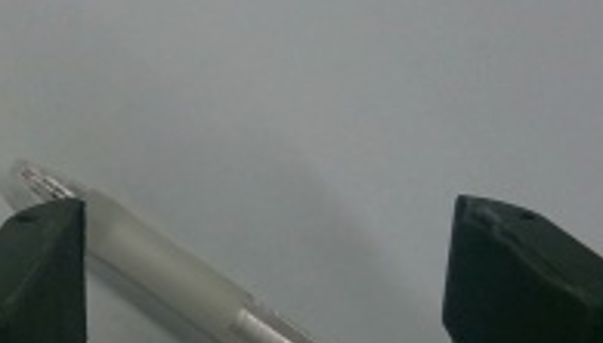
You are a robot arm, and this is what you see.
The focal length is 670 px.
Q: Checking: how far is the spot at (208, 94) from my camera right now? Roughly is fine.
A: 167 millimetres
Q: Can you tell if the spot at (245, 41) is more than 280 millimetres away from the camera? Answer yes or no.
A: no
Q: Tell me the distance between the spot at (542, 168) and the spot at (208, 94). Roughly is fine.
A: 100 millimetres
